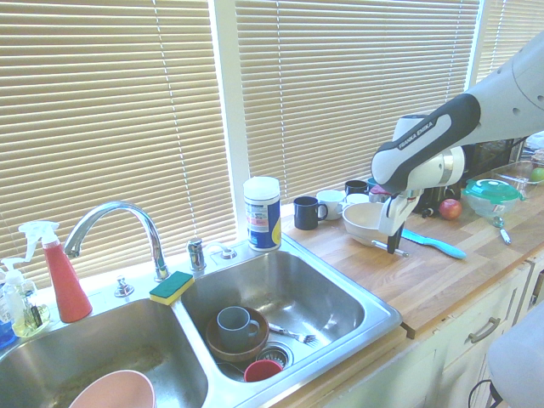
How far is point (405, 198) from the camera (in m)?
0.772
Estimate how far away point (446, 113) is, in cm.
50.2
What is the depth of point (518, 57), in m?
0.429
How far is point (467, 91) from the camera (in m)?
0.489
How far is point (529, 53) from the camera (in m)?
0.411
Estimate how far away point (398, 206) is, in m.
0.739
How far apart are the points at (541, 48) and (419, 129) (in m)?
0.185
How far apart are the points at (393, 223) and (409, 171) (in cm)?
17.7
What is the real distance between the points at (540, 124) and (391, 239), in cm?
45.5
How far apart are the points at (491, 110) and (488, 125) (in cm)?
2.1
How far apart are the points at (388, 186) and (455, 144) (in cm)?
15.2
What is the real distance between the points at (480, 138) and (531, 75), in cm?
10.3
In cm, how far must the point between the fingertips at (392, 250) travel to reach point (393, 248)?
2.1
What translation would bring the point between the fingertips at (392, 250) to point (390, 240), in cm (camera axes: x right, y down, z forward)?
-1.4, -3.0, -2.8
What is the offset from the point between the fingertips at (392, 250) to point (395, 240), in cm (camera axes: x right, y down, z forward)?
-0.4, -2.8, -3.6
